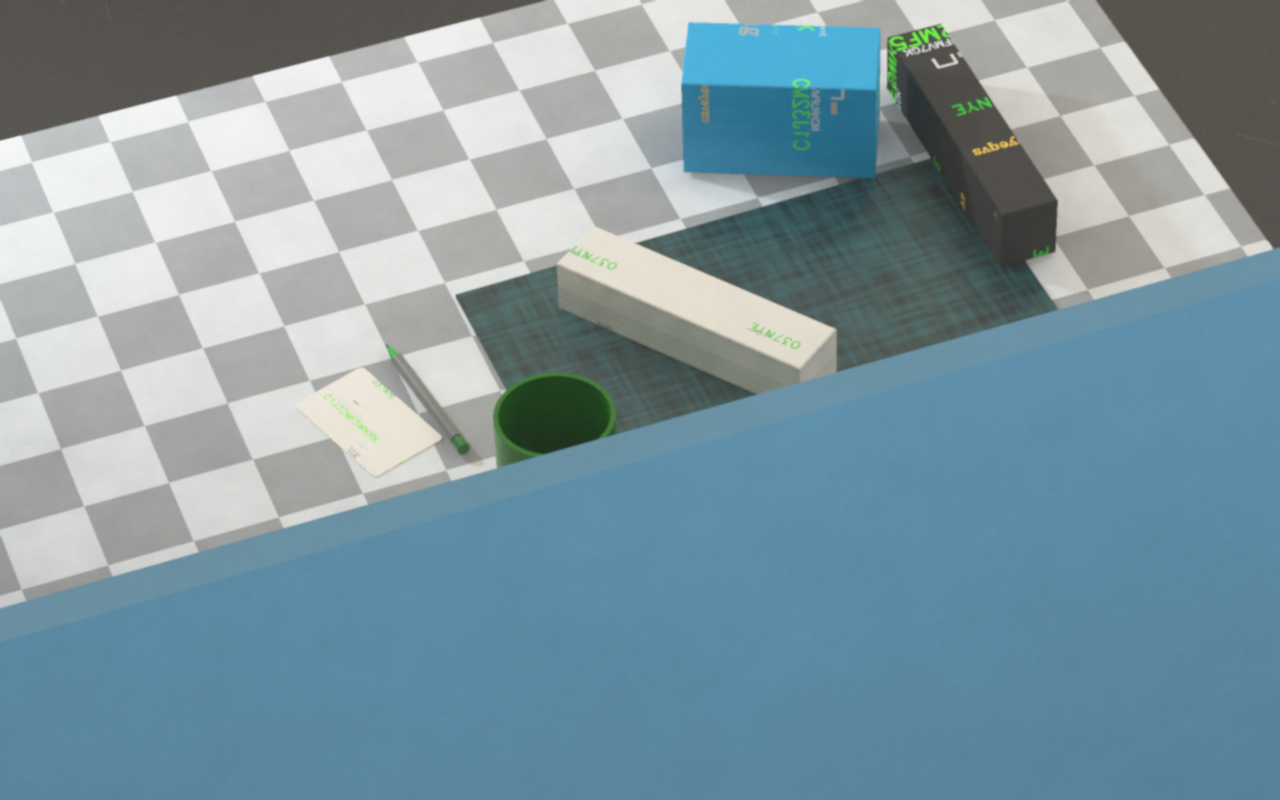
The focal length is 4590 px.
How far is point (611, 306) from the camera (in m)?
2.926
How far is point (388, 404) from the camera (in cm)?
290.2
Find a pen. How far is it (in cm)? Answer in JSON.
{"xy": [428, 401], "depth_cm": 289.2}
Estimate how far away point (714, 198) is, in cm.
303.5
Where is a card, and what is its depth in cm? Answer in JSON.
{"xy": [368, 422], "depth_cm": 289.0}
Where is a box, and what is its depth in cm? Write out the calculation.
Position in the image: (781, 100)
Edge pixels: (681, 97), (879, 103)
Span in pixels = √((879 - 681)² + (103 - 97)²) = 198 px
Actual span ≈ 13.0 cm
Depth = focal length · actual span / span in pixels = 4590 · 13.0 / 198 = 301.4 cm
